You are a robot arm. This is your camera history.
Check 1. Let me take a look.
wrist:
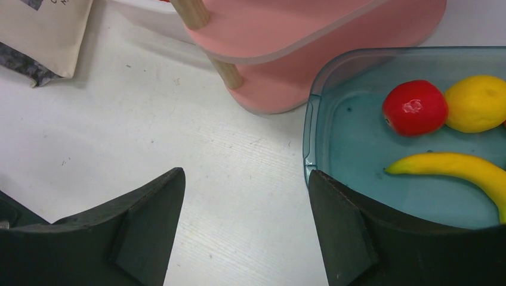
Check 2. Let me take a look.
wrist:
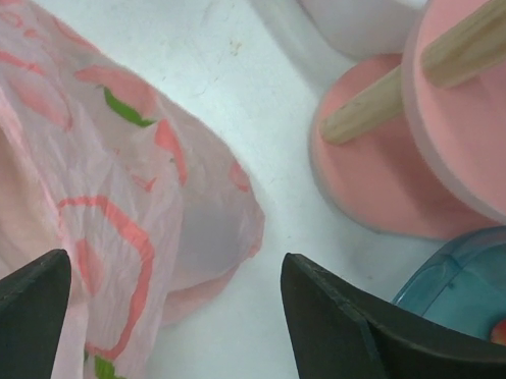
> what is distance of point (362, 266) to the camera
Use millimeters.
463
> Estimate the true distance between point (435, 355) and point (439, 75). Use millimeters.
239
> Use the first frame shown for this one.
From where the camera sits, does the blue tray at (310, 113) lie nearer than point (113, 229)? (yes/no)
no
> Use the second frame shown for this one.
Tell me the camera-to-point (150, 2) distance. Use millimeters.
450
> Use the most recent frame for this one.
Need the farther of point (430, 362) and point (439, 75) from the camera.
point (439, 75)
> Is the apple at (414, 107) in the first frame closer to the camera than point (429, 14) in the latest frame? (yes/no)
no
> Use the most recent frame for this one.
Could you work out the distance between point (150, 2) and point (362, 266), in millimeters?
345
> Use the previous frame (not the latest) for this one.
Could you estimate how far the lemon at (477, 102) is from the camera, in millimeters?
334
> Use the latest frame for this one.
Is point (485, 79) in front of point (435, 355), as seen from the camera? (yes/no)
no
